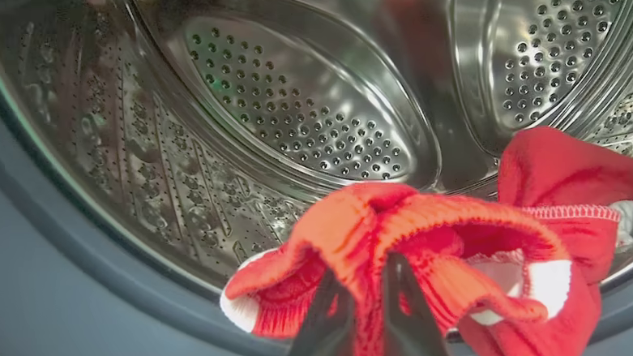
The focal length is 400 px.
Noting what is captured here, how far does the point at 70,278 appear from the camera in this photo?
178 mm

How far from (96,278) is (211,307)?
0.207ft

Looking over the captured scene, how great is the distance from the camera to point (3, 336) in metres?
0.144

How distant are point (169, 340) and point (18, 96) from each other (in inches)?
5.02

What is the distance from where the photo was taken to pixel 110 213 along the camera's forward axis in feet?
0.719

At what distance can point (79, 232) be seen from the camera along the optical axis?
0.195 meters

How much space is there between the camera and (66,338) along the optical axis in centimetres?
16.2

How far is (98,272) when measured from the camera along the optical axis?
193 mm

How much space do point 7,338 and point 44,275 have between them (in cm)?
2.9

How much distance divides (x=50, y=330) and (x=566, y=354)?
204 mm

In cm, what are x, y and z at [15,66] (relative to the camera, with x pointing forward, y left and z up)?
(18.9, 13.1, 4.9)

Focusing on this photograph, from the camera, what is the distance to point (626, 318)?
15.8 centimetres

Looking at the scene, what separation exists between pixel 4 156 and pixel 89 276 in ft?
0.197

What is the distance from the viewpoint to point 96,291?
0.608ft

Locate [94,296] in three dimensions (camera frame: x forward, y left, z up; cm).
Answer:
(18.3, 9.8, -5.3)

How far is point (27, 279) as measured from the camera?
16.1cm

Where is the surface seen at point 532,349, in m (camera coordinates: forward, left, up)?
(0.149, -0.088, -0.071)

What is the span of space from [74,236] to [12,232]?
0.030 meters
